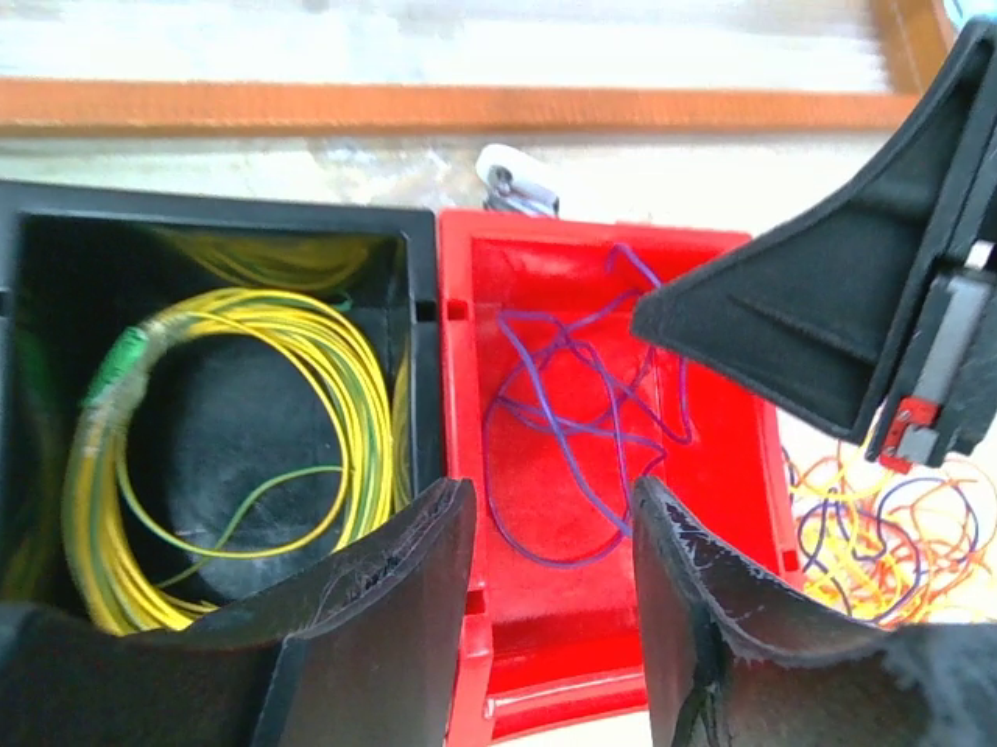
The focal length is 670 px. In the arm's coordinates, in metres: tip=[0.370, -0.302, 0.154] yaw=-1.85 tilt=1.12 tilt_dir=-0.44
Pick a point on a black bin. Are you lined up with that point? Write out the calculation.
Black bin: pixel (92, 252)
Where the gripper would land, going straight down: (459, 522)
Offset right in the image: about -0.122 m
Offset up in the image: about 0.072 m
Image right, in the arm's axes = (cos(yaw), sin(yaw)) = (cos(-1.85), sin(-1.85)) = (-0.276, -0.961)
Image up, in the arm's axes = (-sin(yaw), cos(yaw)) = (0.961, -0.276)
Move = offset right * image right + offset up * image up = -0.122 * (-0.276, -0.961) + 0.072 * (0.961, -0.276) = (0.103, 0.097) m
Goal = tip + move = (0.370, -0.302) + (0.103, 0.097) = (0.473, -0.205) m
Length of the move = sqrt(0.103^2 + 0.097^2) = 0.141 m
Lined up (within 0.02 m)? 0.141 >= 0.02, so no
